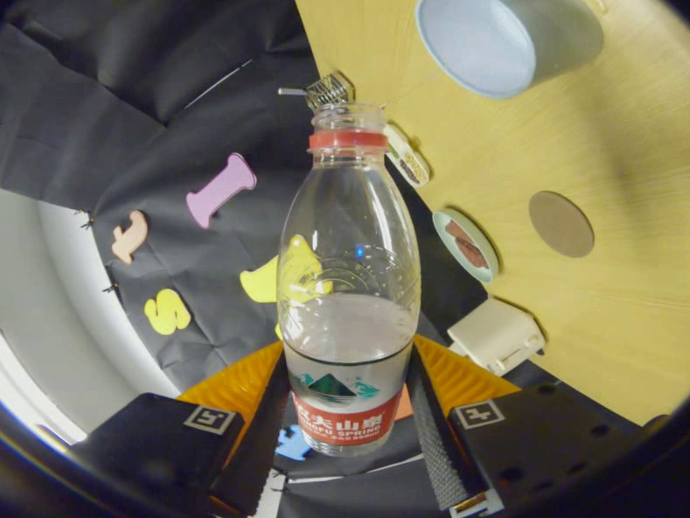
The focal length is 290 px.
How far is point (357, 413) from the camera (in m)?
0.099
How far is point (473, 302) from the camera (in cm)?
72.4
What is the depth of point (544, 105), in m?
0.163
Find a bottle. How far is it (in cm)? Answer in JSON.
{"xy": [349, 265], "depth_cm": 9.6}
